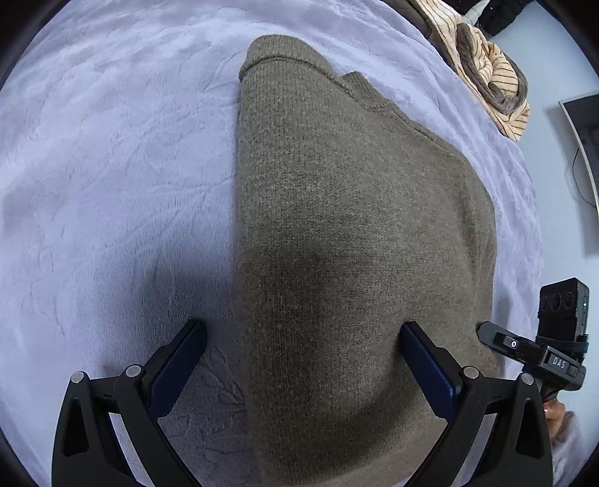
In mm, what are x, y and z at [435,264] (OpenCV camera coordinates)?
(71, 5, 107)

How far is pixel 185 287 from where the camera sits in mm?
91

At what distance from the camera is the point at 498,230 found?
7.66 inches

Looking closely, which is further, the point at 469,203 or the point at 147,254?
the point at 469,203

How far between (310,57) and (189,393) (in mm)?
172

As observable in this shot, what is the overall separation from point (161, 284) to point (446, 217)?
6.07 inches

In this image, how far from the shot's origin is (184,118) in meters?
0.092

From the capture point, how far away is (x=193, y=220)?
9.4 centimetres

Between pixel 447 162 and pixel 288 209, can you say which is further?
pixel 447 162

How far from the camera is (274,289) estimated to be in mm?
74

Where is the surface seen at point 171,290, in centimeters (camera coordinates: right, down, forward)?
(-5.7, 1.6, 8.9)

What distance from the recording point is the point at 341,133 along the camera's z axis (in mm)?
85

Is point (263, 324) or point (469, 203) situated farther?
point (469, 203)

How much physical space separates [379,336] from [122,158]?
0.143 metres

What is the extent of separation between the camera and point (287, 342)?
0.073 m

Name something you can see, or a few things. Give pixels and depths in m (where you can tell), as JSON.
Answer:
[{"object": "lavender plush bedspread", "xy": [112, 169], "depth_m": 0.077}, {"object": "folded olive-brown knit sweater", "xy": [348, 232], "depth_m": 0.080}, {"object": "dark screen", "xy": [584, 135]}]

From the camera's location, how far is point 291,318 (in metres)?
0.074

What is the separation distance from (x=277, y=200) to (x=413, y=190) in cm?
7.3
